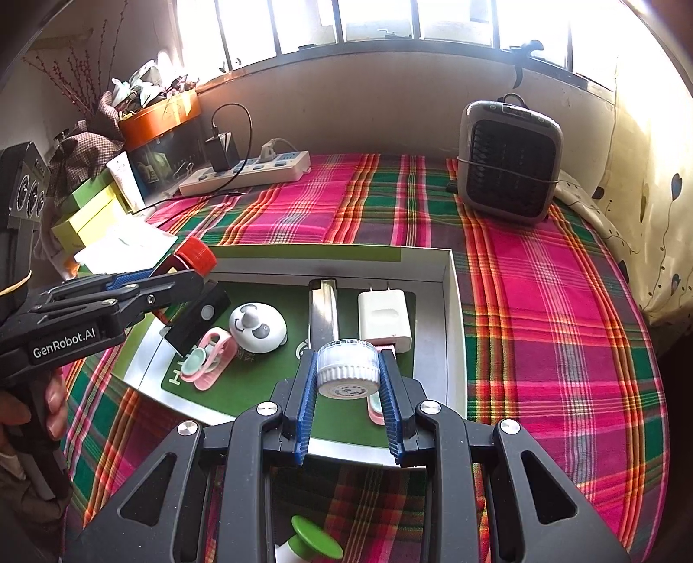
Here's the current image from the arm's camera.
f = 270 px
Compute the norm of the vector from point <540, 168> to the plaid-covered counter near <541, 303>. approximately 14.2 cm
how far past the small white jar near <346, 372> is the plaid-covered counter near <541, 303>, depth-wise approximately 8.3 cm
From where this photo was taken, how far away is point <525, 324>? approximately 17.3 cm
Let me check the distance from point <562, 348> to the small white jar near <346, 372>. approximately 17.7 cm
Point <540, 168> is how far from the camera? approximately 19.8 cm
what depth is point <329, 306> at approximately 19.1 cm
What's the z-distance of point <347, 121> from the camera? approximately 43.8 cm
